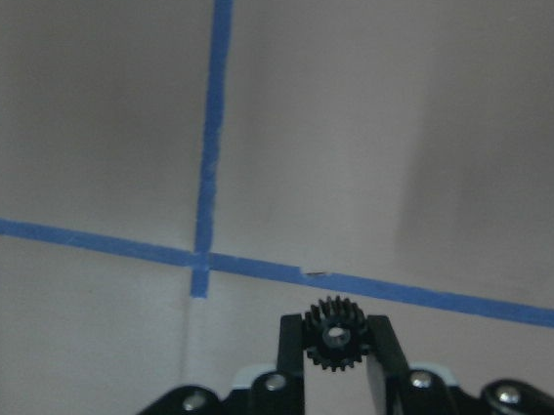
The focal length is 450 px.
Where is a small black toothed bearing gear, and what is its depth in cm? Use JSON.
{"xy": [334, 324], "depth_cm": 14.5}
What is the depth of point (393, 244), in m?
0.235
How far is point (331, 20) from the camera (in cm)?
22.2
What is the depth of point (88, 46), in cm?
24.1
